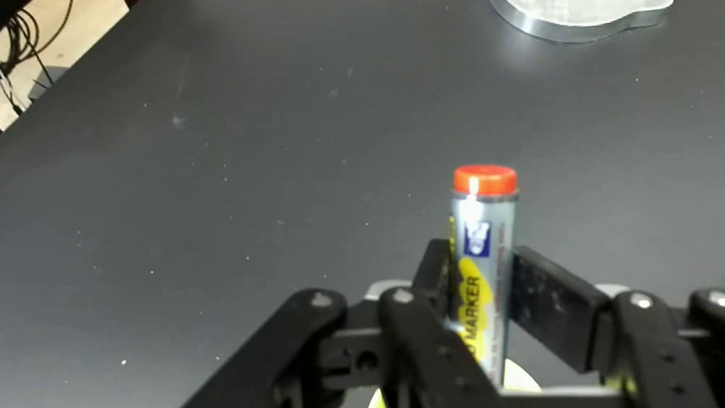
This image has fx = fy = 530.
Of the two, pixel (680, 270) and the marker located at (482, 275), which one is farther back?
pixel (680, 270)

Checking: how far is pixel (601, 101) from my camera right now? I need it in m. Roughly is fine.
0.43 metres

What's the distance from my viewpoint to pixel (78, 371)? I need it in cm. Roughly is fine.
34 centimetres

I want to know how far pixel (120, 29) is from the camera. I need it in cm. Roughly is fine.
49 centimetres

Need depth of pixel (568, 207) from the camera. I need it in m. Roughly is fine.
0.38 metres

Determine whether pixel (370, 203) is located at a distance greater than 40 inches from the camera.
no

